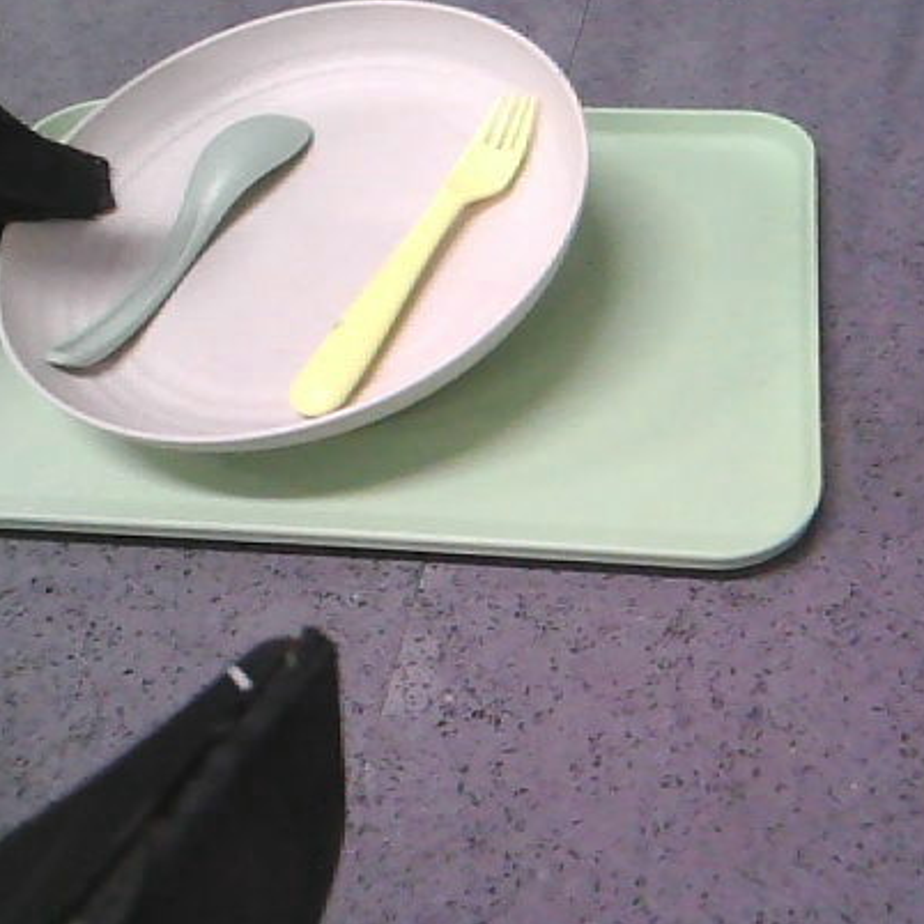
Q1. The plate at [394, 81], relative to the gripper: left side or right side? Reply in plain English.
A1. In this image, the plate at [394, 81] sits on the gripper's left.

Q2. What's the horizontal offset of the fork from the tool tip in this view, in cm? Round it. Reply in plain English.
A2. The off-center distance of the fork from the gripper centerline is 6 centimeters left.

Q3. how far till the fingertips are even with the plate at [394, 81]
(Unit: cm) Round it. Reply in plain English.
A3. Along the tool axis, the plate at [394, 81] sits beyond the tool tip by 43 centimeters.

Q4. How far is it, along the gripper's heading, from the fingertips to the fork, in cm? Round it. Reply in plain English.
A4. Looking down the gripper's axis, the fingertips are behind the fork by 39 centimeters.

